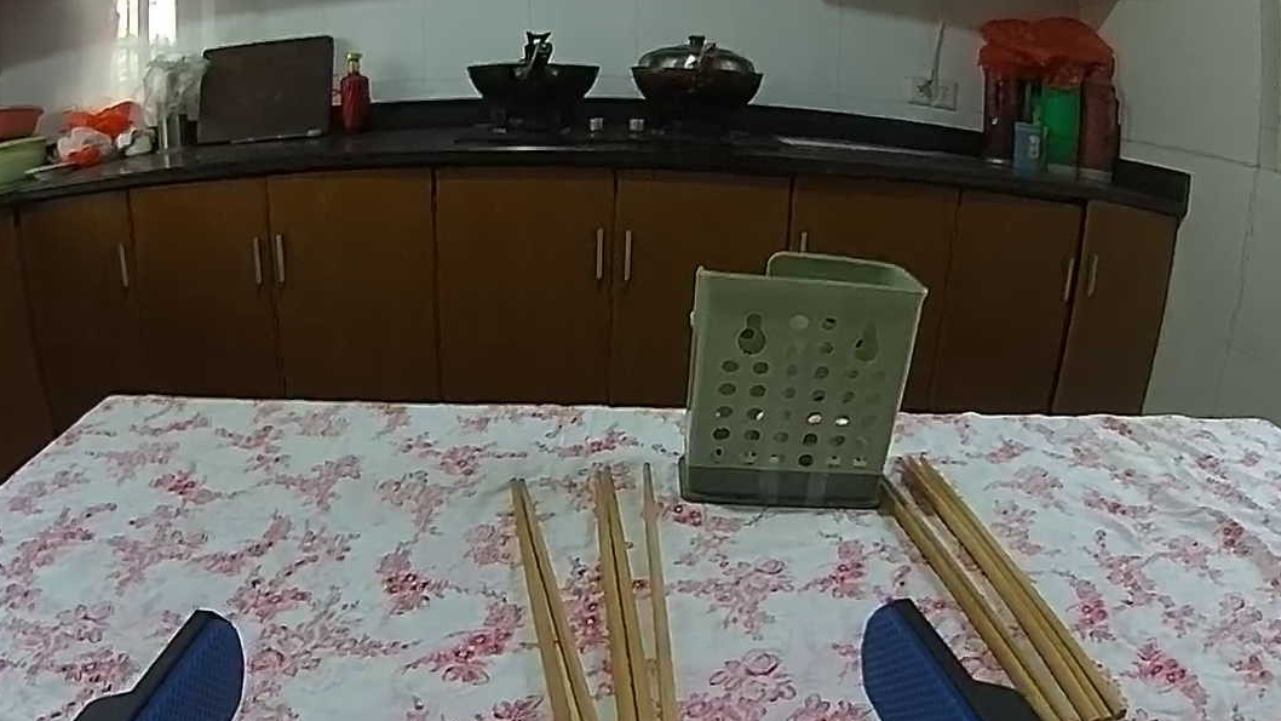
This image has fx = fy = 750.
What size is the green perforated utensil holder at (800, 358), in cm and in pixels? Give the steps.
Real size ≈ 15.5 cm
Edges: (792, 504), (813, 256)
Size in pixels = √((813 − 792)² + (504 − 256)²) = 249 px
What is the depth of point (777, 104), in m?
1.94
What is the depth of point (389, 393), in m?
1.68
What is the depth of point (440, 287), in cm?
158.6
